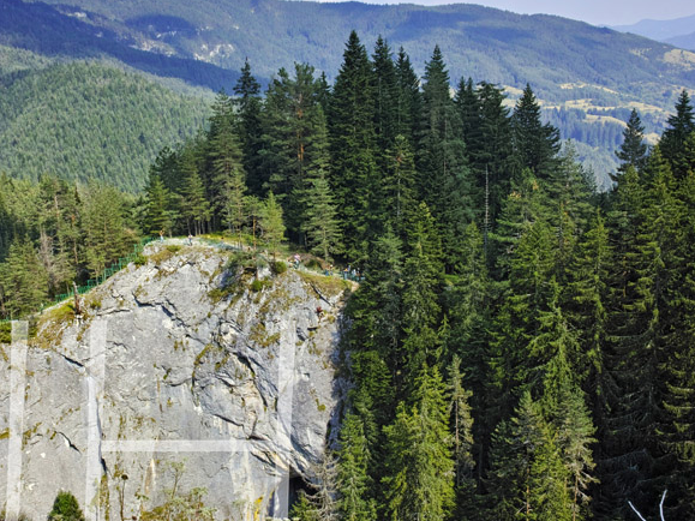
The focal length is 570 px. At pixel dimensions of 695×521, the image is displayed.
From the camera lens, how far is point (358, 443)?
28.9 m

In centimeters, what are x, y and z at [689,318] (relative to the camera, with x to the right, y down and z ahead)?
(1264, 223, 2224)

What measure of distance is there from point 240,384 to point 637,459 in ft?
81.3

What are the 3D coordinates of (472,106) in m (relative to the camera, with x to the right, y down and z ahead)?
(9.70, -12.08, 47.02)

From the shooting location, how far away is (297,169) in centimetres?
4474

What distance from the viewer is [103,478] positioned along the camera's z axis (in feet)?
130

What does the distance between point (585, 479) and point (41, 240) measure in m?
45.7

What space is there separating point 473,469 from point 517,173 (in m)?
21.6

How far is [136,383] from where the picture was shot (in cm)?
4049

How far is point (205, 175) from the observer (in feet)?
162

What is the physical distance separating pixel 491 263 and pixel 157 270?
911 inches

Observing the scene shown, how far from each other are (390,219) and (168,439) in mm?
22790

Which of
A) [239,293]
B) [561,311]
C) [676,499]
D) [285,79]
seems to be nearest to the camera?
[676,499]

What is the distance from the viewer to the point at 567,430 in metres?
22.6

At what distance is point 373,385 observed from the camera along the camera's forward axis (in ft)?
106

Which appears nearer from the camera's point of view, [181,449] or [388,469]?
[388,469]

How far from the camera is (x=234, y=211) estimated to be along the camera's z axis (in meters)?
44.3

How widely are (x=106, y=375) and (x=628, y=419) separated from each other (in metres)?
33.8

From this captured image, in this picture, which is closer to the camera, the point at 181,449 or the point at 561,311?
the point at 561,311

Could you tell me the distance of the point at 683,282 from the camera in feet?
80.0

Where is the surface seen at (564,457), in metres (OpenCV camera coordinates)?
(8.47, 7.78, 22.63)

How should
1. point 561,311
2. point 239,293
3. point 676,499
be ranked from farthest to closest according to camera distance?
1. point 239,293
2. point 561,311
3. point 676,499

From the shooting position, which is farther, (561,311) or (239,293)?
(239,293)
